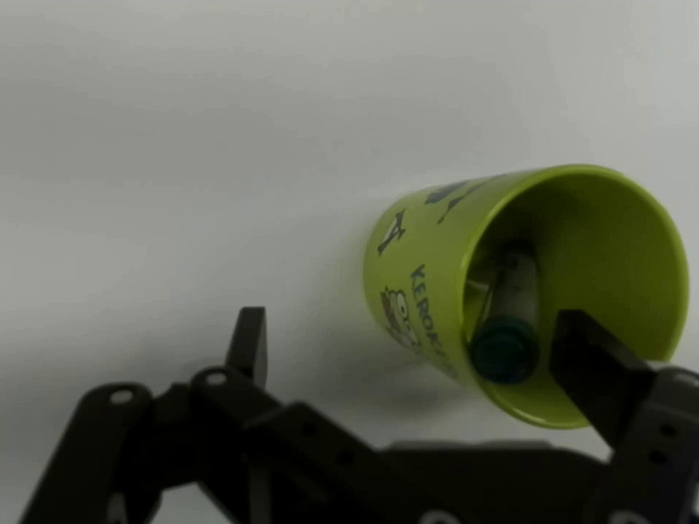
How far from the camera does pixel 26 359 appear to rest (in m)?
0.211

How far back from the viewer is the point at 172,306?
226 millimetres

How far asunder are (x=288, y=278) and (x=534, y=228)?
105 mm

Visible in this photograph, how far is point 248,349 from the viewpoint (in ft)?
0.420

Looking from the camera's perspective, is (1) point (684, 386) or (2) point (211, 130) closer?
(1) point (684, 386)

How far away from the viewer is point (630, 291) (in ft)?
0.605

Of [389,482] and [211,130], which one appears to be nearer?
[389,482]

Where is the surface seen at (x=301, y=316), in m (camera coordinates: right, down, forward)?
(-0.022, 0.025, 0.242)

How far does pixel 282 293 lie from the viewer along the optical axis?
0.782 feet

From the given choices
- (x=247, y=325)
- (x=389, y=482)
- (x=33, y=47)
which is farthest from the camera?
(x=33, y=47)

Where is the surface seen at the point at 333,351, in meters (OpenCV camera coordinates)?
(-0.008, 0.041, 0.248)

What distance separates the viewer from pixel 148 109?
21.6 centimetres

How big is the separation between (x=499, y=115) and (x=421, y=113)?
40 mm

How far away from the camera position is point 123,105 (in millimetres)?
213

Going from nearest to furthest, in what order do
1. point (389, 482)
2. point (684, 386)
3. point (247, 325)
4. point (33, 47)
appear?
point (389, 482), point (684, 386), point (247, 325), point (33, 47)

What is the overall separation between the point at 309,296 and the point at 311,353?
0.027 m

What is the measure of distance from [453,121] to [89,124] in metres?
0.160

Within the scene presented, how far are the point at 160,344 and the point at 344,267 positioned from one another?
0.289 ft

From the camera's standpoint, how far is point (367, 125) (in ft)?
0.794

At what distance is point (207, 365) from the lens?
23.2cm

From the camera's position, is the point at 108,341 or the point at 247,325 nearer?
the point at 247,325

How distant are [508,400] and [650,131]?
195 mm

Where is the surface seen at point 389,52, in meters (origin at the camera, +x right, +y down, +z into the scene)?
(0.017, -0.094, 0.242)
